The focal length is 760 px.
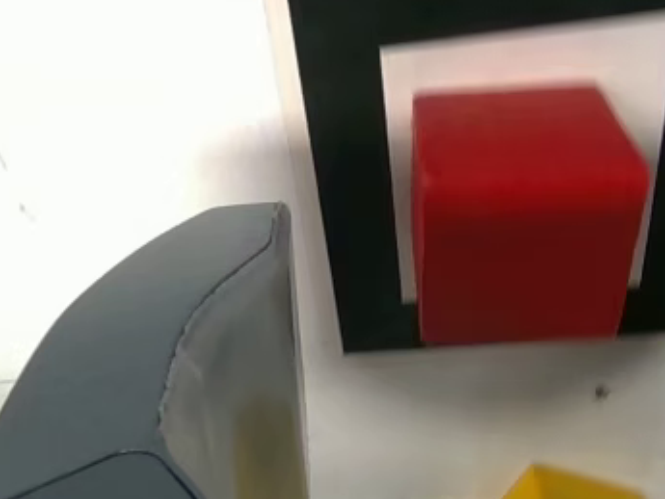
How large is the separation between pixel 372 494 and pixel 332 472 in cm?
1.8

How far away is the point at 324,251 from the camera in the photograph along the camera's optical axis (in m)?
0.197

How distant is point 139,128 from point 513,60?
0.086 m

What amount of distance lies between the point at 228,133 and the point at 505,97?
0.063m

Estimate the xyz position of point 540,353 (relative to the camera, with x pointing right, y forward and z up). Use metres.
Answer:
(0.058, 0.214, -0.029)

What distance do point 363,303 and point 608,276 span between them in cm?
7.5

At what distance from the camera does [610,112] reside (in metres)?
0.157

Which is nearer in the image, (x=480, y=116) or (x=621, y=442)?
(x=480, y=116)

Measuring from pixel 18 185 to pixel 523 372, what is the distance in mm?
148

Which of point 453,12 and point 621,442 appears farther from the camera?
point 621,442

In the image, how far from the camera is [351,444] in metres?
0.239

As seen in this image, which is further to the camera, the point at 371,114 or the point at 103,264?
the point at 103,264

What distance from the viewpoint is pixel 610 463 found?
239 millimetres

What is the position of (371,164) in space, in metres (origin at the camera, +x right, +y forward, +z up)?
(0.009, 0.182, 0.020)

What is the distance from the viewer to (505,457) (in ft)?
0.788

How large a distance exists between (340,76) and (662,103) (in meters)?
0.071

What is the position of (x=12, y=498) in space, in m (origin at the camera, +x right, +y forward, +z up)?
(-0.031, 0.070, -0.024)

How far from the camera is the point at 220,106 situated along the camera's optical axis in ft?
0.572

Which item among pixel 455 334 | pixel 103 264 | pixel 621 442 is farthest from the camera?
pixel 621 442

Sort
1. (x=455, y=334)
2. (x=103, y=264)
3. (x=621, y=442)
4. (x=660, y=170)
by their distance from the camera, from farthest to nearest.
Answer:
(x=621, y=442) → (x=103, y=264) → (x=660, y=170) → (x=455, y=334)

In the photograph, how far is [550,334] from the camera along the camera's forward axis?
0.512ft

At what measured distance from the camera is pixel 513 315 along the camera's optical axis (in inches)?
6.04

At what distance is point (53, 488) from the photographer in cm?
7.1
